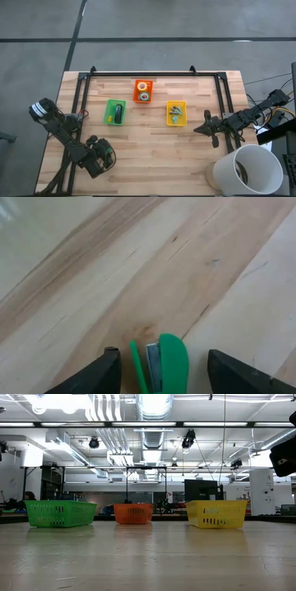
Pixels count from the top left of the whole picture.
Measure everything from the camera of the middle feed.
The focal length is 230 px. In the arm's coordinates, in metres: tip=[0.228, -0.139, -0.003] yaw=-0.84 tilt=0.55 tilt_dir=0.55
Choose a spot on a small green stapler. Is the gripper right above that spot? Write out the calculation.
Small green stapler: pixel (163, 379)
Going straight down, the gripper lands at: (165, 358)
Offset right in the image ≈ -0.002 m
Offset up in the image ≈ -0.010 m
Image right, in the arm's axes = (cos(yaw), sin(yaw)) = (cos(-0.84), sin(-0.84)) = (0.667, -0.745)
Image up, in the arm's axes = (-sin(yaw), cos(yaw)) = (0.745, 0.667)
Move = offset right × image right + offset up × image up = -0.002 × (0.667, -0.745) + (-0.010) × (0.745, 0.667) = (-0.009, -0.005) m
Target = tip + move = (0.228, -0.139) + (-0.009, -0.005) = (0.219, -0.144) m
Length of the move = √((-0.009)² + (-0.005)²) = 0.010 m
Lined up (within 0.02 m)? 0.010 < 0.02, so yes
